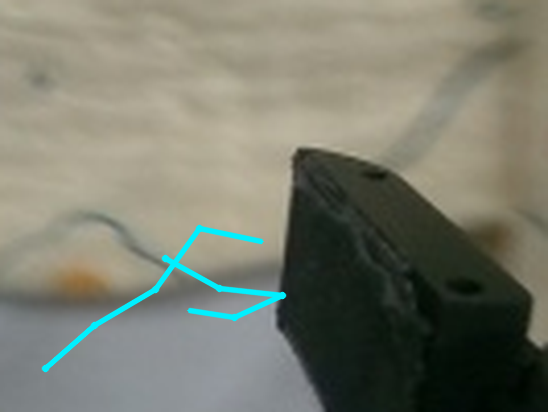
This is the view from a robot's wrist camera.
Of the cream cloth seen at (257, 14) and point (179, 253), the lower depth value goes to point (179, 253).
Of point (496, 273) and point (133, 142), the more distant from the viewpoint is point (133, 142).
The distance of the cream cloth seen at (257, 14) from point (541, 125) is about six centimetres.
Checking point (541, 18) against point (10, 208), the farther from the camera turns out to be point (541, 18).
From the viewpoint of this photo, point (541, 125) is eighteen centimetres away.
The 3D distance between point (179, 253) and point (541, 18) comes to nine centimetres.
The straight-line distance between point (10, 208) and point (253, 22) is six centimetres.
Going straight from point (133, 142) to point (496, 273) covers nine centimetres.
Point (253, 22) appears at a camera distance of eighteen centimetres.
